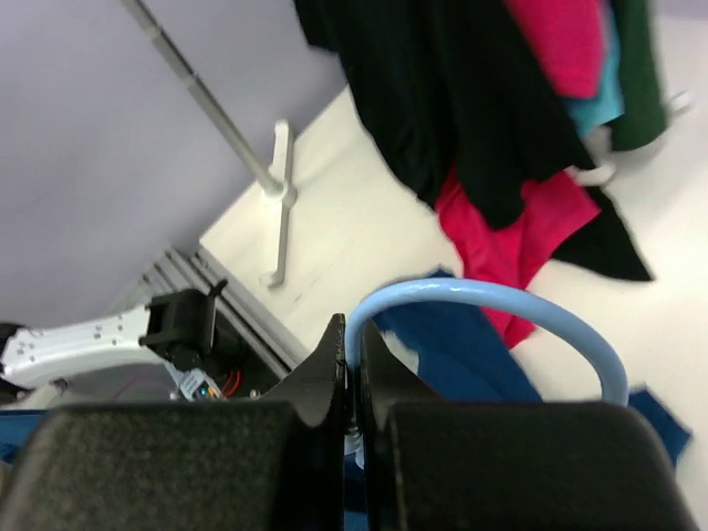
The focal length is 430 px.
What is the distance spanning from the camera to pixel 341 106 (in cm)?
83.4

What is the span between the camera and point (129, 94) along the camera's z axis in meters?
0.654

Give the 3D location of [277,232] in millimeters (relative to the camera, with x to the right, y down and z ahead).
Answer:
(-130, -60, 693)

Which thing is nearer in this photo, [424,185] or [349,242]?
[424,185]

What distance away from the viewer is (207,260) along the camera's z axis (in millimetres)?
786

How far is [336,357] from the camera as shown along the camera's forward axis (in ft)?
0.341

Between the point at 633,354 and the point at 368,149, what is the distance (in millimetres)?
495

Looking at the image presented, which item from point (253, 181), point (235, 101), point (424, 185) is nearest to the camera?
point (424, 185)

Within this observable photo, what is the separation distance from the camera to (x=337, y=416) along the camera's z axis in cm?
6.7

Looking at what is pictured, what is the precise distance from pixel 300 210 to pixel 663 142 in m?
0.516

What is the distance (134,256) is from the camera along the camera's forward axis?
30.88 inches

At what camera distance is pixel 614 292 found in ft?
1.508

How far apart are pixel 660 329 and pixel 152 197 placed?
0.759m

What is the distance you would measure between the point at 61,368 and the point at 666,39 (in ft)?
3.032

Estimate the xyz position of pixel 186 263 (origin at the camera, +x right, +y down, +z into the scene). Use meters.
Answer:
(-0.313, -0.012, 0.785)

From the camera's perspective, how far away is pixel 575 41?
34.6cm

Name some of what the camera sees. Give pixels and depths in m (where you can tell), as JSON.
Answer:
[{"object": "shirt", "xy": [465, 349], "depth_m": 0.481}, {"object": "light blue hanger", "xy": [487, 301]}]

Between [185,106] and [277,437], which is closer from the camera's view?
[277,437]
